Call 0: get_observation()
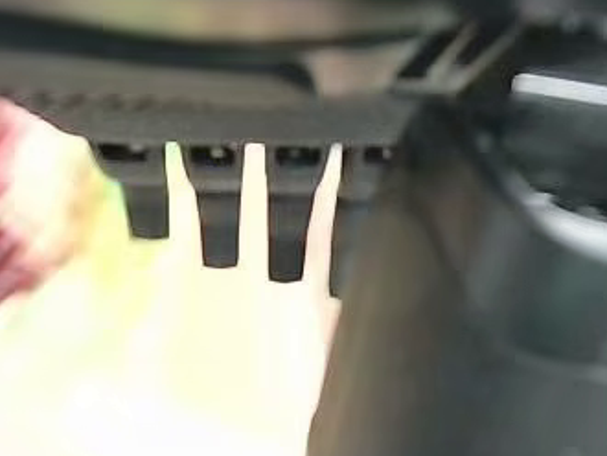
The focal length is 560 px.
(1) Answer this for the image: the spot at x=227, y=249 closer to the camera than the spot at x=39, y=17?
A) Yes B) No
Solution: B)
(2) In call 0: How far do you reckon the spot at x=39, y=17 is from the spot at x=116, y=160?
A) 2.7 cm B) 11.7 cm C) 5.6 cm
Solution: C)
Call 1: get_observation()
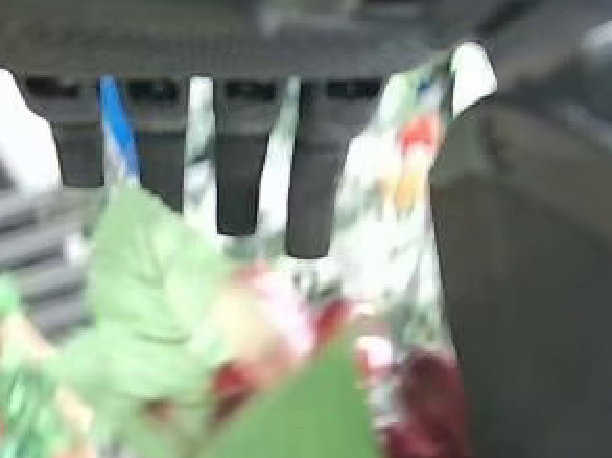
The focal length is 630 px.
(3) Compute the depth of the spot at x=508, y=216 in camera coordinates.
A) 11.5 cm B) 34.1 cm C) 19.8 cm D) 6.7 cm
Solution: D)
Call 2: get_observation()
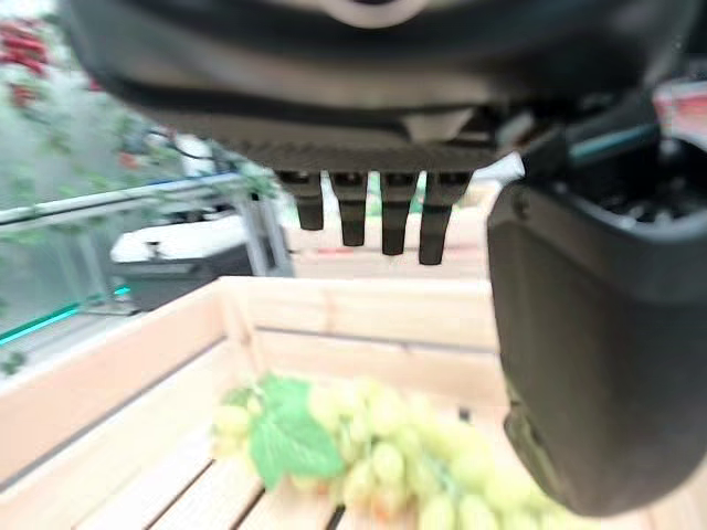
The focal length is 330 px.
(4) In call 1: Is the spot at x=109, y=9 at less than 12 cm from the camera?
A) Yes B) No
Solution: A)
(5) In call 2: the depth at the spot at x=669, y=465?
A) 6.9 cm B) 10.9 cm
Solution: A)
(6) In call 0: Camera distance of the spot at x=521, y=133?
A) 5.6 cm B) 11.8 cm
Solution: A)
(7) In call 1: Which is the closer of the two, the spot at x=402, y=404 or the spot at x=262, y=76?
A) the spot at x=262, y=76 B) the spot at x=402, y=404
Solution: A)
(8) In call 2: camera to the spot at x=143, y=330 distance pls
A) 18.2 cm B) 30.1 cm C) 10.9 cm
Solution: B)
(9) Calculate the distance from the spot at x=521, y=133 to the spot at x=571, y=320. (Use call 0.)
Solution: 1.8 cm
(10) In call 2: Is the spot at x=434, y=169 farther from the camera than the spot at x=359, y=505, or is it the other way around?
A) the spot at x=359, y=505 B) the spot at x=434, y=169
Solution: A)
